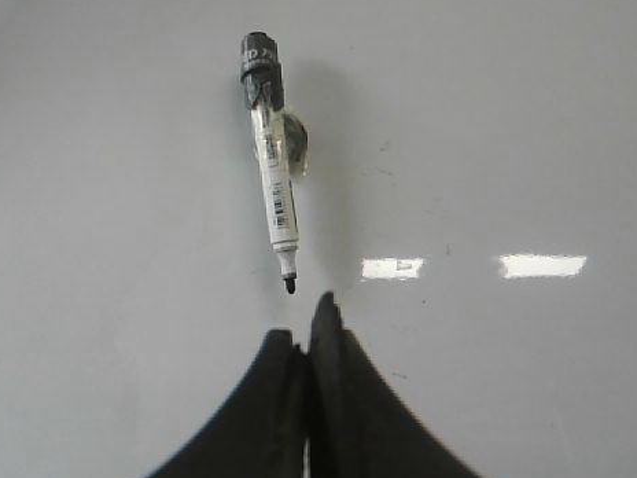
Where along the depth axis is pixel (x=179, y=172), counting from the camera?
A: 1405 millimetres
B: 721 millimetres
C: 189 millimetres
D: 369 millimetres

D

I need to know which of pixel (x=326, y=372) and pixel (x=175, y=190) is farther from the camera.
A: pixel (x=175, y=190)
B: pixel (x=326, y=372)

A

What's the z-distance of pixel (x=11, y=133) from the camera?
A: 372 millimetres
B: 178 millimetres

A

